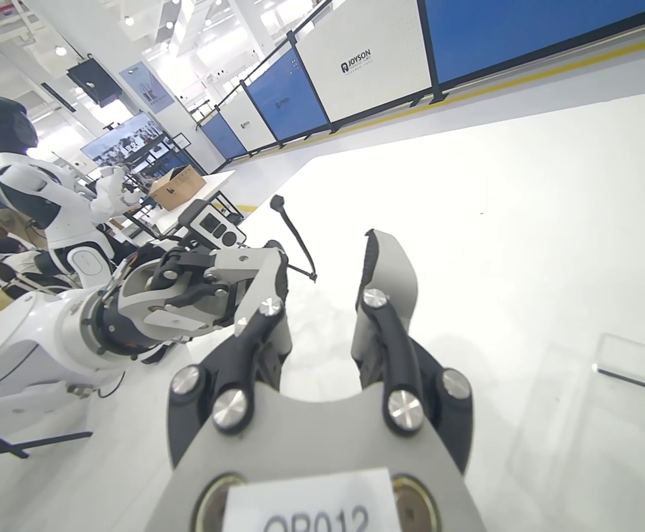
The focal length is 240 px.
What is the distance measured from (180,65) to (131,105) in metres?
1.145

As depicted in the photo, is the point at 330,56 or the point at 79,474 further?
the point at 330,56

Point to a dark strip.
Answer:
(622, 378)

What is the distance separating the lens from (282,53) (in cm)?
249.2

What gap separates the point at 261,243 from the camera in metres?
0.501

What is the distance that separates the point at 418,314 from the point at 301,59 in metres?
3.029

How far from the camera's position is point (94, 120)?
3829 mm

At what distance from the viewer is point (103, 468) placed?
125.2cm

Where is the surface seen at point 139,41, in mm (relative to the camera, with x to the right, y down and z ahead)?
(-3174, -3600, 3784)

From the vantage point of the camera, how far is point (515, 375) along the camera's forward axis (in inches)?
6.30

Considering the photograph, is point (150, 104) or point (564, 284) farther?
point (150, 104)

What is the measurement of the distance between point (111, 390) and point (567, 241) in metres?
2.628

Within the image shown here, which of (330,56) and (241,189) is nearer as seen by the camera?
(330,56)

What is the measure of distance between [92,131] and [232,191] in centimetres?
310.1

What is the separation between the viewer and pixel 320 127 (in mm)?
2877

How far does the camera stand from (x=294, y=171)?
2500 millimetres

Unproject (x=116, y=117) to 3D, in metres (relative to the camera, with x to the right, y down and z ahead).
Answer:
(-3.711, -2.402, 3.938)

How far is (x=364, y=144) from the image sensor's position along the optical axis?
6.871 feet

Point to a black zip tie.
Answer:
[296,230]
